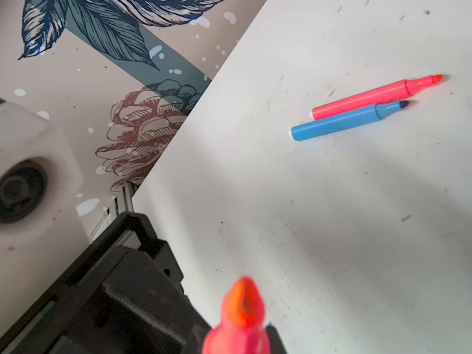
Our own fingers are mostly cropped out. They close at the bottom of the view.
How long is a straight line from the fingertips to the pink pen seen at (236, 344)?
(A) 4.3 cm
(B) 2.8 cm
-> (B)
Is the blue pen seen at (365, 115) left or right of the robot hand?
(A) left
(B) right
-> (B)
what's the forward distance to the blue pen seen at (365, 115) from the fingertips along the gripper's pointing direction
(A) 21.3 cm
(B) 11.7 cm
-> (A)
